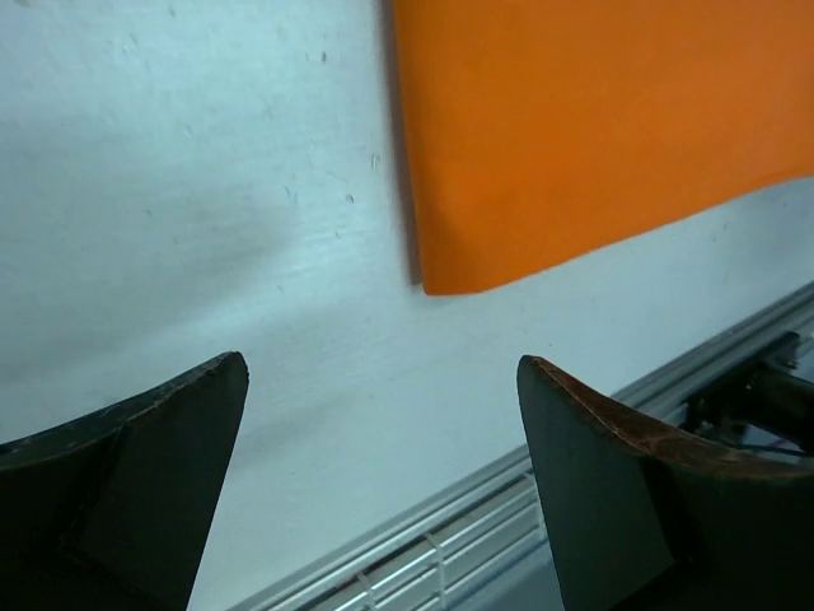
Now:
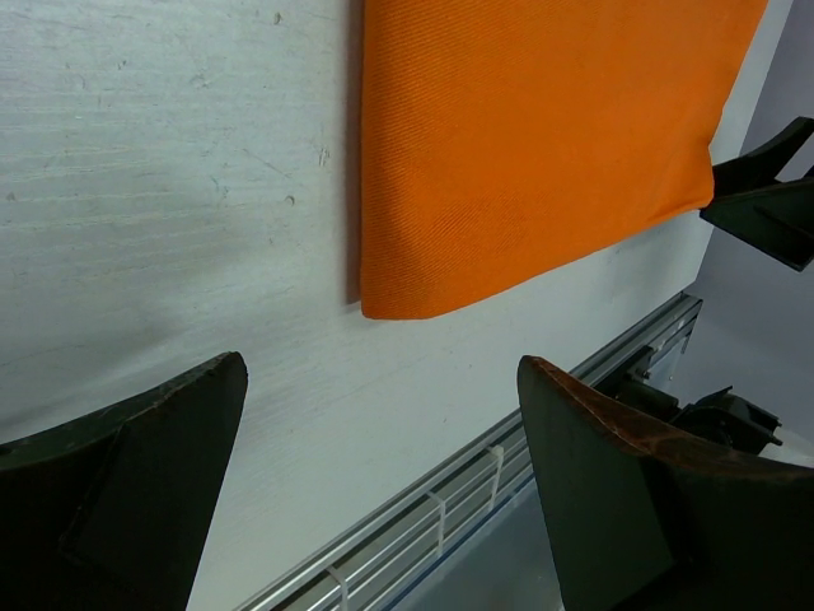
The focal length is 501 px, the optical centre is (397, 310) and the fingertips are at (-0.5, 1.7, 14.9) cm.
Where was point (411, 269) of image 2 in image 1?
[456, 248]
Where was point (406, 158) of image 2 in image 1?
[441, 153]
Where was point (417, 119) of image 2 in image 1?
[448, 118]
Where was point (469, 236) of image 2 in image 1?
[515, 215]
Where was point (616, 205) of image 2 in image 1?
[688, 177]
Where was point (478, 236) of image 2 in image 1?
[525, 214]
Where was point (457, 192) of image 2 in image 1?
[496, 177]
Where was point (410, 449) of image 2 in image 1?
[493, 424]
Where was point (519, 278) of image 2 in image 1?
[576, 251]
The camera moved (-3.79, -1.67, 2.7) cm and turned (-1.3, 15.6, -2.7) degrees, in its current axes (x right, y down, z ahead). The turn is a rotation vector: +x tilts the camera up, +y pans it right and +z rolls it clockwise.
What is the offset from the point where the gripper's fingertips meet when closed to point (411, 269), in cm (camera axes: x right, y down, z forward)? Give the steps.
Match in image 1: (456, 248)
Lens distortion: small
With the camera's turn undone = (456, 248) rotated by (1.3, -15.6, 2.7) degrees = (322, 236)
Shift in x = 322 - 411 = -89 px
Pixels from centre = 322 - 397 = -75 px
Depth = (focal length · move right - pixels from centre · move ahead) / shift = (501 · (-3.79) - (-75) · 2.7) / (-89) = (-1898.79 - (-202.5)) / (-89) = -1696.29 / (-89) = 19.1 cm
Right of the camera = (x - centre x) · depth / focal length = (411 - 397) · 19.1 / 501 = 0.5 cm
Down from the camera = (y - centre y) · depth / focal length = (269 - 310) · 19.1 / 501 = -1.6 cm
Offset = (right, down, depth) - fingertips = (0.5, -1.6, 19.1) - (-0.5, 1.7, 14.9) = (1.0, -3.3, 4.2) cm
Between the fingers? no
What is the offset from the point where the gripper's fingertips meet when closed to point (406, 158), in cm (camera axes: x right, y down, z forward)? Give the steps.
Match in image 1: (441, 153)
Lens distortion: small
With the camera's turn undone = (441, 153) rotated by (1.3, -15.6, 2.7) degrees = (311, 138)
Shift in x = 311 - 406 = -95 px
Pixels from centre = 311 - 397 = -86 px
Depth = (focal length · move right - pixels from centre · move ahead) / shift = (501 · (-3.79) - (-86) · 2.7) / (-95) = (-1898.79 - (-232.2)) / (-95) = -1666.59 / (-95) = 17.5 cm
Right of the camera = (x - centre x) · depth / focal length = (406 - 397) · 17.5 / 501 = 0.3 cm
Down from the camera = (y - centre y) · depth / focal length = (158 - 310) · 17.5 / 501 = -5.3 cm
Offset = (right, down, depth) - fingertips = (0.3, -5.3, 17.5) - (-0.5, 1.7, 14.9) = (0.8, -7.0, 2.6) cm
Between the fingers? no
